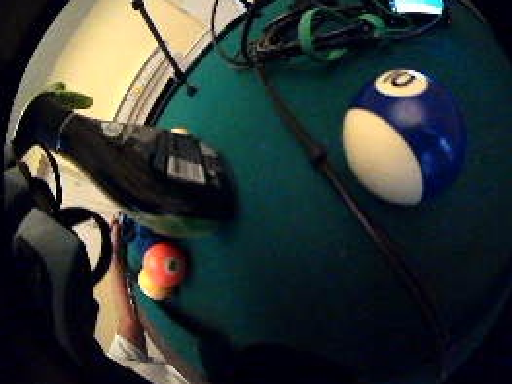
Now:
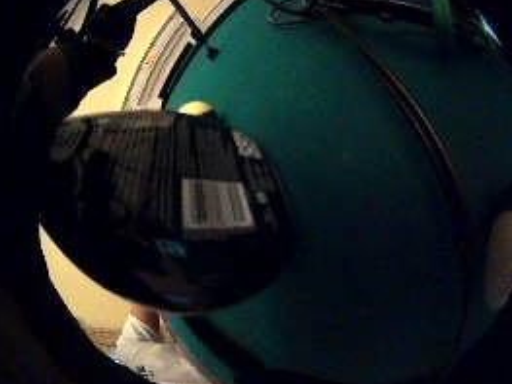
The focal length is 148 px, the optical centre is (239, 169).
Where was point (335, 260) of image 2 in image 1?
[258, 207]
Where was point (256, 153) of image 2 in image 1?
[212, 153]
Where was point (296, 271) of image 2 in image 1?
[238, 224]
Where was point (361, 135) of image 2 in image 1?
[267, 132]
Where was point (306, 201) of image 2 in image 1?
[240, 177]
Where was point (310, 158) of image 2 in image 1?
[242, 152]
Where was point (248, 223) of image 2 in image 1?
[201, 180]
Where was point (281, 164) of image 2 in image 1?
[227, 160]
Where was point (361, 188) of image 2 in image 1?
[267, 160]
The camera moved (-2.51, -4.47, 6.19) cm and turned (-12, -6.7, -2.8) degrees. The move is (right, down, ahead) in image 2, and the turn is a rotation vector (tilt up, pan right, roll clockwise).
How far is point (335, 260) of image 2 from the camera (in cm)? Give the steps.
Match in image 1: (258, 207)
Lens distortion: too large to triangulate
Depth ≈ 6.6 cm
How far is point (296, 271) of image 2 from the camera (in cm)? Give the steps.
Match in image 1: (238, 224)
Lens distortion: too large to triangulate
Depth ≈ 8.1 cm
